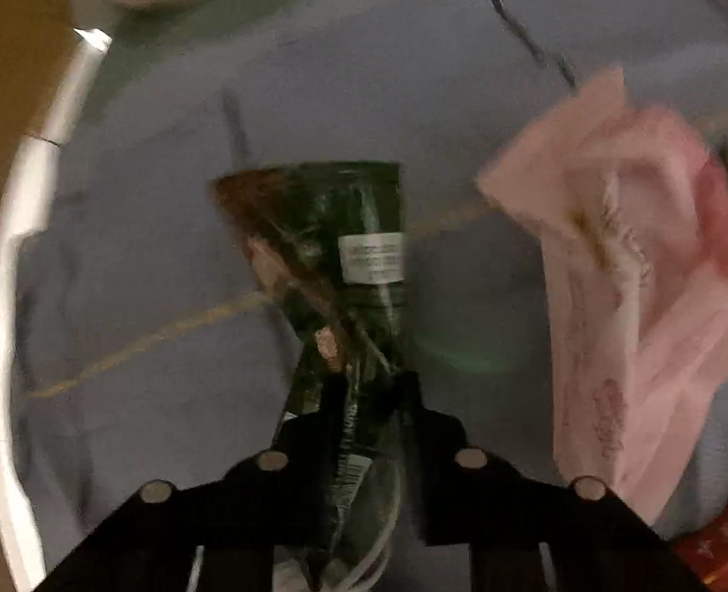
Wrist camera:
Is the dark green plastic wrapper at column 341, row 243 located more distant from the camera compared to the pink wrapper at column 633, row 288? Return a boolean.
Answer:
True
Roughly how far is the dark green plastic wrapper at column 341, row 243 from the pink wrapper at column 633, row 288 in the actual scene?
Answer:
About 7.4 centimeters.
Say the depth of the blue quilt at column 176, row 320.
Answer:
About 17.0 centimeters.
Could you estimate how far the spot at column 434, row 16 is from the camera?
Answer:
About 16.8 centimeters.
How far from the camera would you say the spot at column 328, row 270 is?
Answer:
About 10.3 centimeters.
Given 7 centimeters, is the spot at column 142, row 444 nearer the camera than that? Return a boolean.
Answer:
False
